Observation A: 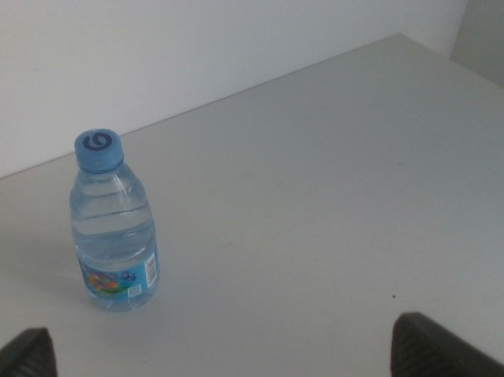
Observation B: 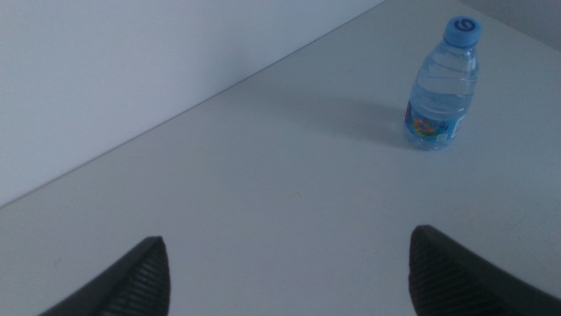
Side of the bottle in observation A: left.
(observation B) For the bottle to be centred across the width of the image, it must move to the left.
